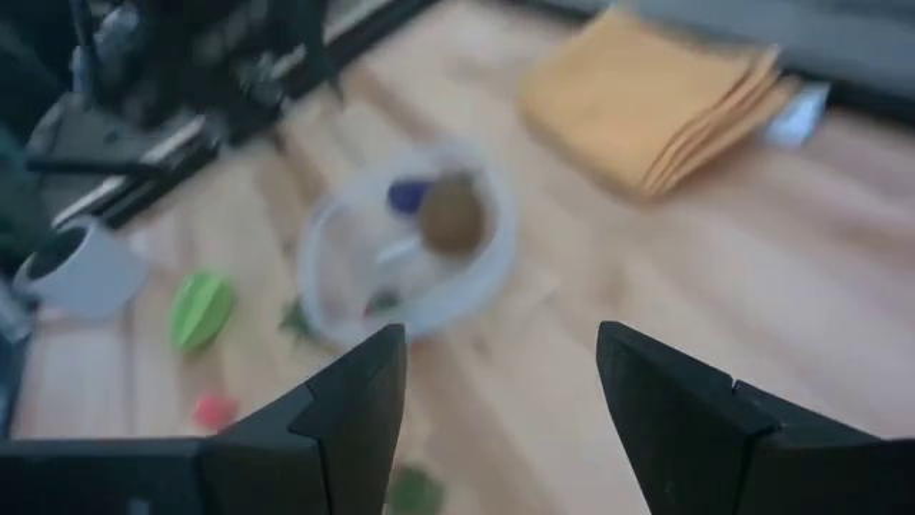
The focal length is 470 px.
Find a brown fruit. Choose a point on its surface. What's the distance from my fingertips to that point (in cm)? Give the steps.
Where the fingertips would meet: pixel (505, 340), depth ≈ 10.9 cm
Brown fruit: pixel (452, 216), depth ≈ 33.6 cm
Forward = object depth − fingertip depth = 33.6 − 10.9 = 22.7 cm
Right of the fingertips ≈ -1.6 cm
Down from the fingertips ≈ -5.1 cm
Distance = √(forward² + right² + down²) = √(22.7² + (-1.6)² + (-5.1)²) = 23.3 cm
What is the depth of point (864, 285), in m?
0.255
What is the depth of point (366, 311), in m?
0.374
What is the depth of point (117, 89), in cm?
26.4
